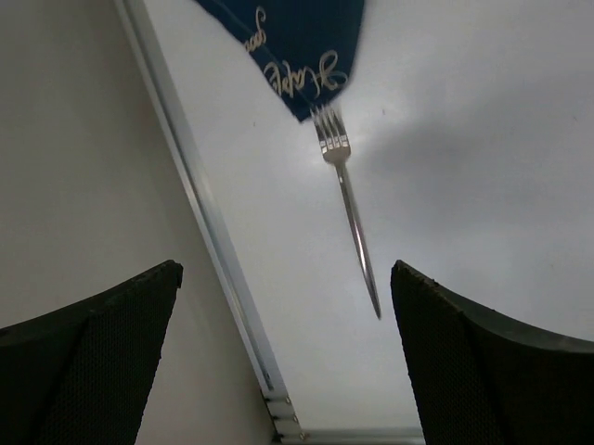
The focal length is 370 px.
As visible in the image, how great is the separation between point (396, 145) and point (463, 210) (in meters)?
0.09

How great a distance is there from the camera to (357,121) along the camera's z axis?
0.34 metres

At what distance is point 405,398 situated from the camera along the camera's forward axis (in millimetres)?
403

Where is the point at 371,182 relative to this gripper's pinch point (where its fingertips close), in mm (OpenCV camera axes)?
(77, -58, 199)

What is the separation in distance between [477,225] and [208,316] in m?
0.32

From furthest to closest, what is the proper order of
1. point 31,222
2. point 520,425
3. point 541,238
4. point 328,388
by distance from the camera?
point 328,388
point 541,238
point 31,222
point 520,425

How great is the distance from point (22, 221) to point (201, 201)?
174 mm

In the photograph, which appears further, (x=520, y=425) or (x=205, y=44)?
(x=205, y=44)

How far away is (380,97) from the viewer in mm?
324

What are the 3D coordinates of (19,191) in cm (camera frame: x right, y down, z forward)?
(-22.3, -2.8, 29.0)

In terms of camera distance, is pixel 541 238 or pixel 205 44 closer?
pixel 541 238

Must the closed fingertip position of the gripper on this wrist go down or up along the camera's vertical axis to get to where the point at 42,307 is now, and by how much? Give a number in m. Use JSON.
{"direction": "down", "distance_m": 0.048}

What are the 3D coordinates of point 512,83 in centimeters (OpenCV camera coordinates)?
(17.3, -11.4, 29.0)

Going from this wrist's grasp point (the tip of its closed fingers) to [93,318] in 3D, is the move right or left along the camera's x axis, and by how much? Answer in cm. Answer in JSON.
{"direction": "left", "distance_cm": 4.5}

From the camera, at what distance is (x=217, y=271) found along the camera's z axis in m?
0.45

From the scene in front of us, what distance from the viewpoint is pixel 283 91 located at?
33.9cm

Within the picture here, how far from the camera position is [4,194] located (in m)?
0.28

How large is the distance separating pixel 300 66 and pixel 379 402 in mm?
369

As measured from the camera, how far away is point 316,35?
311 mm

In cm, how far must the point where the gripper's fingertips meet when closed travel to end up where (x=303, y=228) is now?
23.5

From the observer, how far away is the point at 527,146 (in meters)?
0.30

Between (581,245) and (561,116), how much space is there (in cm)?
11.0

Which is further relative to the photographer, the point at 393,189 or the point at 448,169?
the point at 393,189

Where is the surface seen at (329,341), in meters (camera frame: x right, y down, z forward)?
(0.037, 0.131, 0.413)

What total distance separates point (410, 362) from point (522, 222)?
252 millimetres

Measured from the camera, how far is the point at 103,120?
377 millimetres

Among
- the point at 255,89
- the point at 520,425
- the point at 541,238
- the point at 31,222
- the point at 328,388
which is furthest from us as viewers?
the point at 328,388
